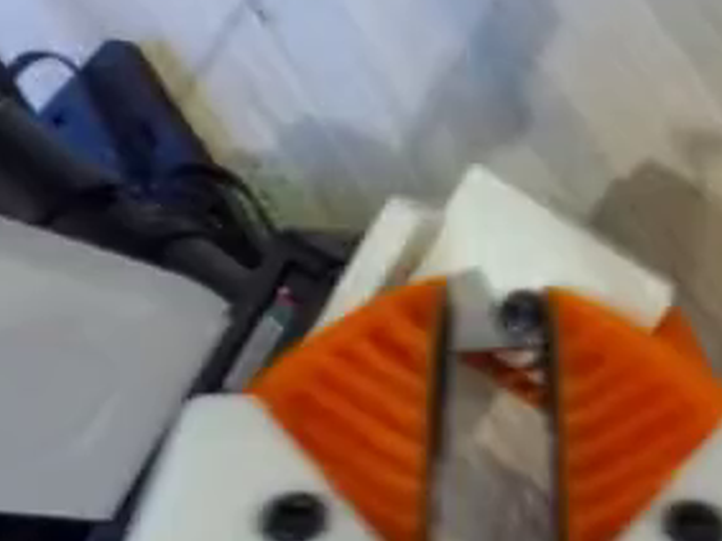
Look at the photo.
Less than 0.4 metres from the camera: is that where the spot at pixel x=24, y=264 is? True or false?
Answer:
true
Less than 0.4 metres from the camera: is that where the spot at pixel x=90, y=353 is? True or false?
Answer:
true
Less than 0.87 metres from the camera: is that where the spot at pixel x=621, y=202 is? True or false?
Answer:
true
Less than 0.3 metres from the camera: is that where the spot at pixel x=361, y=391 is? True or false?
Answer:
true
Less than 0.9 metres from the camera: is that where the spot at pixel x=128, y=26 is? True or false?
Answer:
true
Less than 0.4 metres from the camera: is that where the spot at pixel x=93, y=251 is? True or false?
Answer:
true
